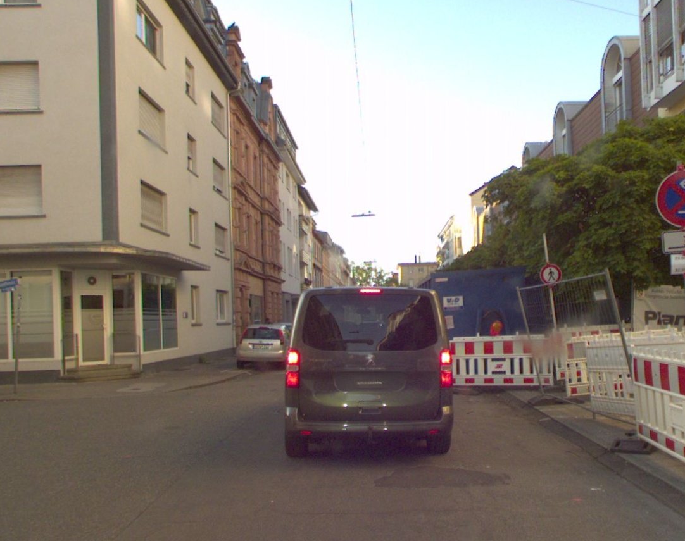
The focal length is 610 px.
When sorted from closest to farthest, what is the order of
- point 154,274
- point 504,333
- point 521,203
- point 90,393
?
point 521,203 → point 504,333 → point 90,393 → point 154,274

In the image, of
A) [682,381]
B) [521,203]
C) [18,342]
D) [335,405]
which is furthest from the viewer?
[18,342]

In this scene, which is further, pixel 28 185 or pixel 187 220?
pixel 187 220

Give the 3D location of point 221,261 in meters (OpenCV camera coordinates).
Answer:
(-5.11, -0.30, 27.16)

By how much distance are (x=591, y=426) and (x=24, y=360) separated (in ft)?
47.6

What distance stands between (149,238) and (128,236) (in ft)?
5.14

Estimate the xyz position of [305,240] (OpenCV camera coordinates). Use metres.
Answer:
(-3.22, -2.63, 57.73)

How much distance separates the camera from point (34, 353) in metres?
16.6

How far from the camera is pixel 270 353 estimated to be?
64.9ft

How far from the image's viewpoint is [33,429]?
9.52 m

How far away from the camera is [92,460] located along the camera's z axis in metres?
7.17

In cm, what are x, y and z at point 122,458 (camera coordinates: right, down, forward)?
(-250, 215, 719)

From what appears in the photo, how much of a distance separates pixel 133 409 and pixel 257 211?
972 inches

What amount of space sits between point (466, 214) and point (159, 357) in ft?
175

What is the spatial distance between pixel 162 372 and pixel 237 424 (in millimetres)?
10972

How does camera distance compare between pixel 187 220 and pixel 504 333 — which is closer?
pixel 504 333

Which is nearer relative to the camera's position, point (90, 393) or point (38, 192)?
point (90, 393)

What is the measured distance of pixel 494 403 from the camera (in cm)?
1072

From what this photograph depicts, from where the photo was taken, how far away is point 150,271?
19062mm

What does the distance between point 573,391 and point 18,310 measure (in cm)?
1220

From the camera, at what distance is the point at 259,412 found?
33.0 ft

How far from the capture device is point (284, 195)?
148 feet

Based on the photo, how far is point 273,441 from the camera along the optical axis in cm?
776
